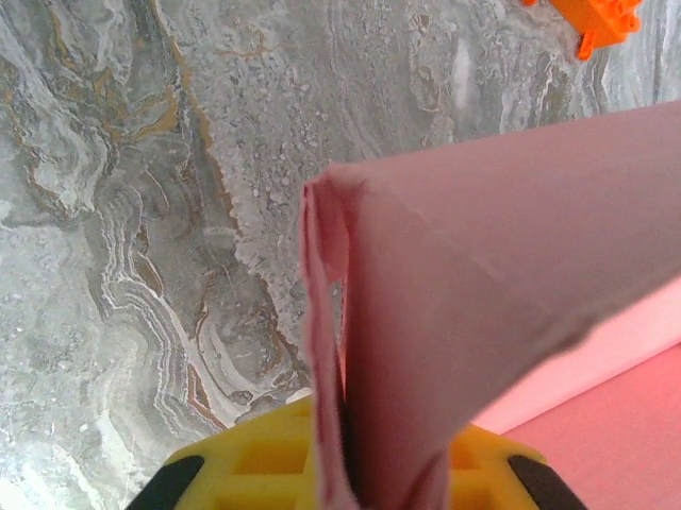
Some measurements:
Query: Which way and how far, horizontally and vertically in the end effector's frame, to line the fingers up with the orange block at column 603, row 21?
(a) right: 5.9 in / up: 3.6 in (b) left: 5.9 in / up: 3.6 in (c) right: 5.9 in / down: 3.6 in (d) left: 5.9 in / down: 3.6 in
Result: a
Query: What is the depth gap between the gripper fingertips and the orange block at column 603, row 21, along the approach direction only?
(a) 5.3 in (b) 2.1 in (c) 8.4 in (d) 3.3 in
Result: c
